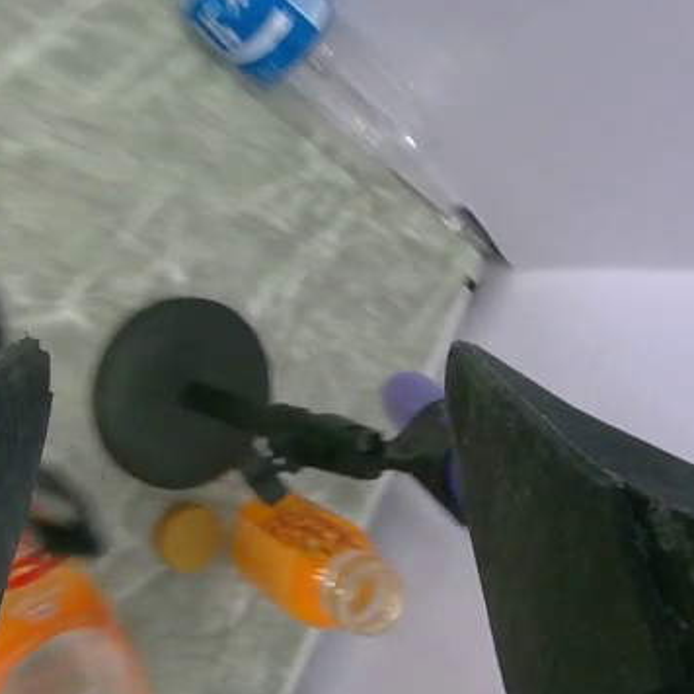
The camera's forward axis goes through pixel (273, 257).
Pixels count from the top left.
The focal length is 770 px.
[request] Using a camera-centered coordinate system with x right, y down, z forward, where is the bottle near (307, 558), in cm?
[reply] (1.9, 16.5, 41.9)
